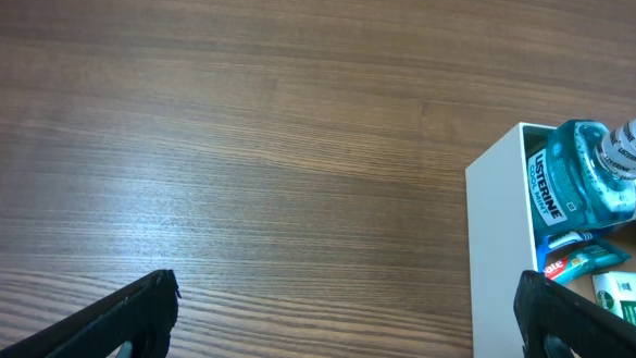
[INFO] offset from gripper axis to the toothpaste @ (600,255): 23.8 centimeters to the right; 15.0 centimeters down.
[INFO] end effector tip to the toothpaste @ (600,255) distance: 33.8 centimeters.
